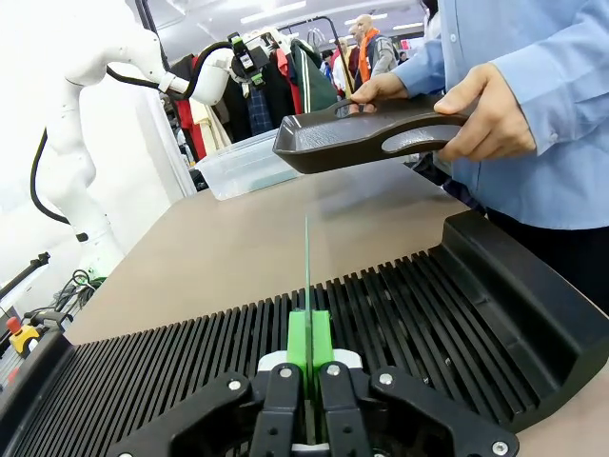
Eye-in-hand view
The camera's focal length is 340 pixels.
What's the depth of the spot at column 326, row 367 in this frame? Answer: 10.7 cm
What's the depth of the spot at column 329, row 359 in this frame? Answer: 11.7 cm
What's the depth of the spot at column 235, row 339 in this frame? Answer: 25.8 cm
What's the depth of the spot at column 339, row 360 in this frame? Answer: 12.1 cm
